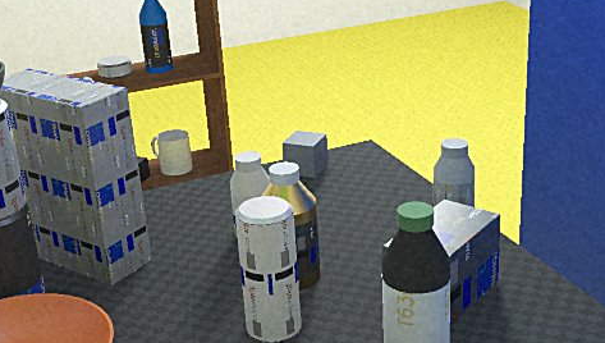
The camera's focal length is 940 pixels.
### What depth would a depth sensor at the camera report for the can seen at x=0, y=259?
roughly 916 mm

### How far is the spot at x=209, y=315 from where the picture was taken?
roughly 934 mm

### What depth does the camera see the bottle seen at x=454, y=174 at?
roughly 1037 mm

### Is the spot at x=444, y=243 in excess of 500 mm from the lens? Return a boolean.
true

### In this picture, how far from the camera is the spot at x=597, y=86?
roughly 1266 mm

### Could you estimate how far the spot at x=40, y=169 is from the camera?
roughly 993 mm

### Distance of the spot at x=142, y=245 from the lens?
roughly 1025 mm

